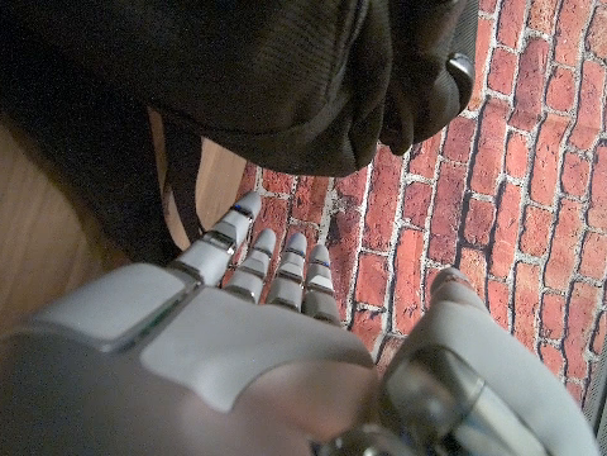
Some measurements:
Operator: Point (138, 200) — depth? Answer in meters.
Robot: 0.185
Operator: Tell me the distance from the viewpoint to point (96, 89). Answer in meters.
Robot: 0.137
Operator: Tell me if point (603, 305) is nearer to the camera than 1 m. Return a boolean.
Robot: True
